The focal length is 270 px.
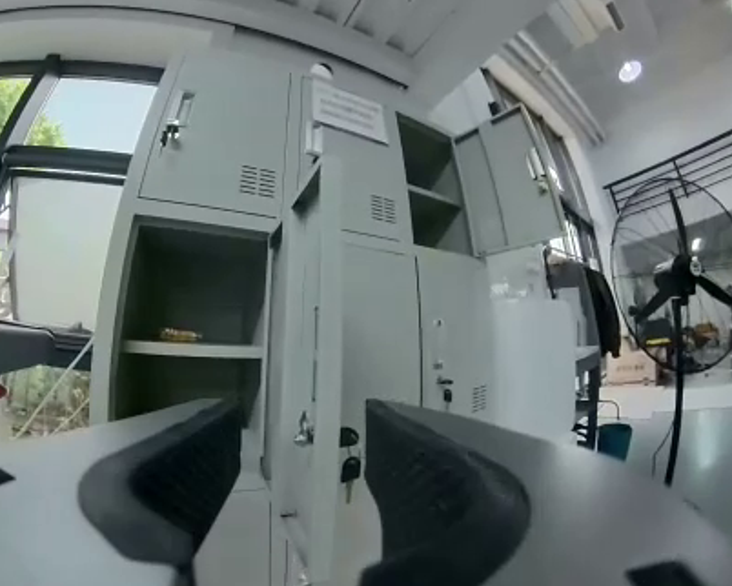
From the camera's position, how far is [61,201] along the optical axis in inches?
27.53

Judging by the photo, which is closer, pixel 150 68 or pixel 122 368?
pixel 122 368

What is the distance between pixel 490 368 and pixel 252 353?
1.972 ft

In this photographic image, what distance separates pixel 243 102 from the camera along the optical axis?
454 mm

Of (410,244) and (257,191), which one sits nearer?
(257,191)

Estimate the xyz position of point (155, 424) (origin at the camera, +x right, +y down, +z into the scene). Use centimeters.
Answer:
(-5.9, 4.1, 6.2)

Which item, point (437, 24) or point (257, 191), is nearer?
point (257, 191)

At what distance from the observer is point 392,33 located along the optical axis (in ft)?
3.982

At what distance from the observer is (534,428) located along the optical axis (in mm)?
805

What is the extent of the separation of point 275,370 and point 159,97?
22.24 inches

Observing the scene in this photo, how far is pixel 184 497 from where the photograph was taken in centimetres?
5.6

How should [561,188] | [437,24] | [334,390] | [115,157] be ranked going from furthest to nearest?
1. [561,188]
2. [437,24]
3. [115,157]
4. [334,390]

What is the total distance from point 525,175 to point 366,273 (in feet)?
1.707

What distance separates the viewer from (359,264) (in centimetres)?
54.7

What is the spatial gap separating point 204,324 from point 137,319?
0.293 m

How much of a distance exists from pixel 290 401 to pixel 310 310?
0.114m

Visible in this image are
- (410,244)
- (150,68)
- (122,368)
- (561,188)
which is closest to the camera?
(122,368)

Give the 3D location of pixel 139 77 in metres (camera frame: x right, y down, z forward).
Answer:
(-1.119, -1.113, 0.846)

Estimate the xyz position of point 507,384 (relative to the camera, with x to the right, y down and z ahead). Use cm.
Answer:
(39.8, 25.7, 74.3)

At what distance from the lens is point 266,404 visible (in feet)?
1.333

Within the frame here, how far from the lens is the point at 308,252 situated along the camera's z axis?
309 mm

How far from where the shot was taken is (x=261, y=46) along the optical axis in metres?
0.969

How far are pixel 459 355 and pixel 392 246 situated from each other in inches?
12.12
